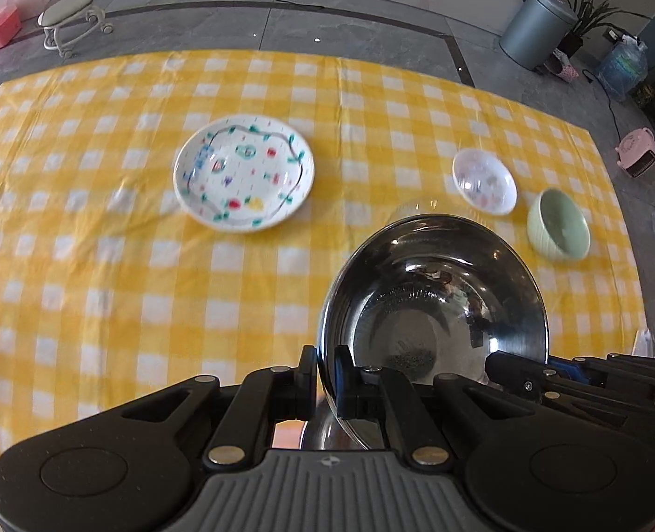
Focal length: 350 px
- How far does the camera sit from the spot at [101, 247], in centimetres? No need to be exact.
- 30 centimetres
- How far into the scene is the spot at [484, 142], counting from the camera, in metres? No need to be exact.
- 0.44 metres
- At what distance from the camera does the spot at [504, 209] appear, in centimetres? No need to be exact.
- 39 centimetres
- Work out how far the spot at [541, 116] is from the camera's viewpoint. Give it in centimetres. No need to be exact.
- 50 centimetres
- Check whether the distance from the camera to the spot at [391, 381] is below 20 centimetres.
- yes
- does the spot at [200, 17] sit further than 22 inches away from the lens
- yes
